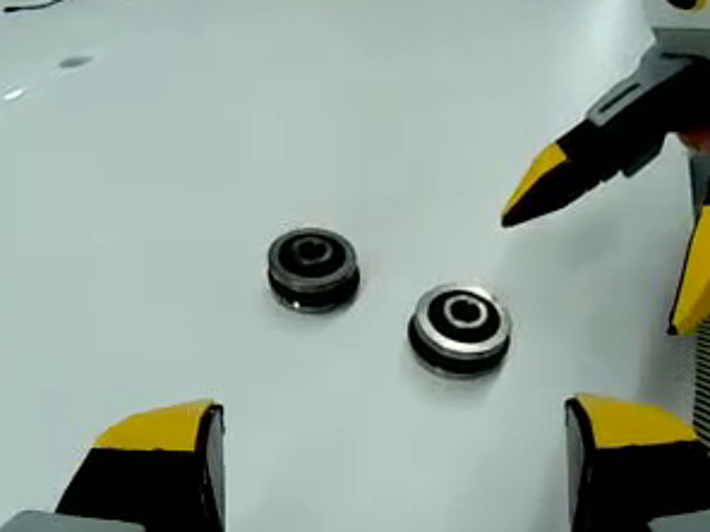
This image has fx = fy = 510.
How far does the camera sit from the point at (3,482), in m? About 0.149 meters.
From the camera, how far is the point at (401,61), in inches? About 20.0 inches.
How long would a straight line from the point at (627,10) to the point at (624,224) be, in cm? About 99.3 centimeters.
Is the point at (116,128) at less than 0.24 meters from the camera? No.
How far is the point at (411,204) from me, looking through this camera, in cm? About 30.6 centimeters.
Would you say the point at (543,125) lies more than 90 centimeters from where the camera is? No.
